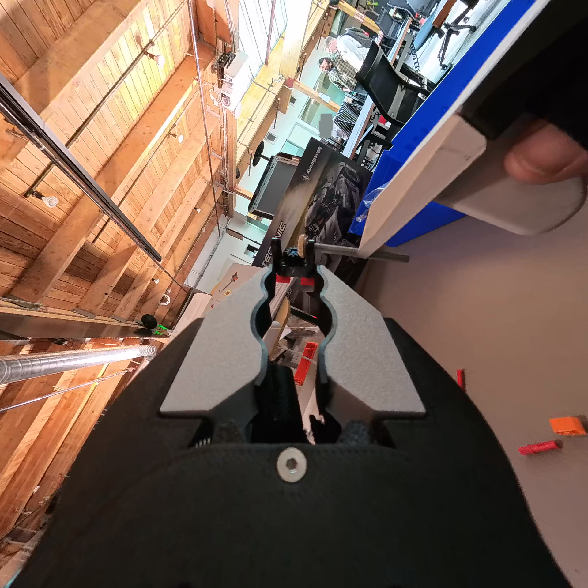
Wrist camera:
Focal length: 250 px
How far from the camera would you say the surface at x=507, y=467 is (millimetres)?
52mm
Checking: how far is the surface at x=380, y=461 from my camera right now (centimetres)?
5.0cm
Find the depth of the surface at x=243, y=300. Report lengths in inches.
4.1in
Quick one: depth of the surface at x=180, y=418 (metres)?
0.062m
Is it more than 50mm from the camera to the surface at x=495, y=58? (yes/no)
Yes
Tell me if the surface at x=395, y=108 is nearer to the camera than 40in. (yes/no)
No
